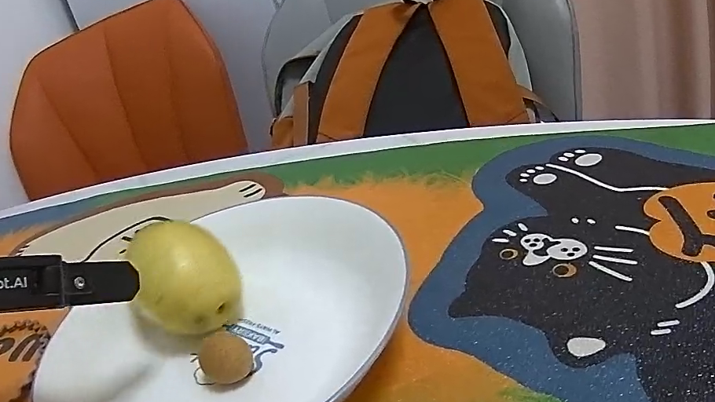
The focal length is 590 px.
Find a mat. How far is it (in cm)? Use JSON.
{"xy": [694, 338], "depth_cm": 23.4}
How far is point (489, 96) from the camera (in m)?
0.64
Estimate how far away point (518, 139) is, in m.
0.43
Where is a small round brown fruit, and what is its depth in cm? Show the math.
Position in the image: (224, 357)
Edge pixels: (213, 333), (237, 382)
Apparent size = sqrt((237 - 213)^2 + (382 - 333)^2) = 55 px
True size: about 2.7 cm
Distance = focal length * true size / apparent size = 590 * 2.7 / 55 = 29.0 cm
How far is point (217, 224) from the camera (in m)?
0.36
